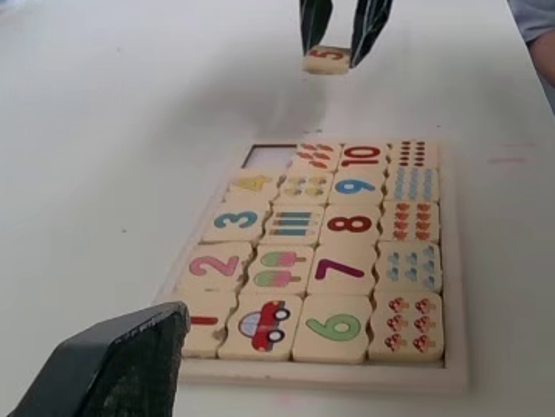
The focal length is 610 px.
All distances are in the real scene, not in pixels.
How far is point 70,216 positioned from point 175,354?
25.8 cm

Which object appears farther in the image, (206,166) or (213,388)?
(206,166)

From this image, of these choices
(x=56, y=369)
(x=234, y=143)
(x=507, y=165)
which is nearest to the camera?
(x=56, y=369)

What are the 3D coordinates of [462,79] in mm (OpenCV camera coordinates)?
(139, -97, 459)

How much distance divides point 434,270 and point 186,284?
10.7 centimetres

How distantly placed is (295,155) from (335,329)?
0.153 m

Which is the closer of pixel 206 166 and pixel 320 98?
pixel 206 166

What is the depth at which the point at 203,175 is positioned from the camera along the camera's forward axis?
0.361 metres

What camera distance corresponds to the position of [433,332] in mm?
227

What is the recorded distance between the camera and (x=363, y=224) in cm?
29.3

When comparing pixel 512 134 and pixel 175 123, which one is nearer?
pixel 512 134

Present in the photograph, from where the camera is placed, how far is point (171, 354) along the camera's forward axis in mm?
93

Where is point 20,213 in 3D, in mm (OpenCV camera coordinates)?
(-137, 3, 343)

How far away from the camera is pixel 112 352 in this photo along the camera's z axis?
72 millimetres

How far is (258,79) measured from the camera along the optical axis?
1.608 feet

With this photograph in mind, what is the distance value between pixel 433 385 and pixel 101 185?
0.231m

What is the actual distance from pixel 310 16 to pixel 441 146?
13.6 cm

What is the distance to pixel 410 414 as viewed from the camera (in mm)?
200

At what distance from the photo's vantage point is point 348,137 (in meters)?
0.389

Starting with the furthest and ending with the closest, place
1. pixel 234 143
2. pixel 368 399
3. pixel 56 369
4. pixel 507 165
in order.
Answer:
1. pixel 234 143
2. pixel 507 165
3. pixel 368 399
4. pixel 56 369

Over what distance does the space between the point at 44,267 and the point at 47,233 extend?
0.100 feet

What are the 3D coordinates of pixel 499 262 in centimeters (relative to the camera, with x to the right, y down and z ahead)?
(9.9, 2.4, 26.5)

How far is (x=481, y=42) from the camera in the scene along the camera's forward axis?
53.7cm
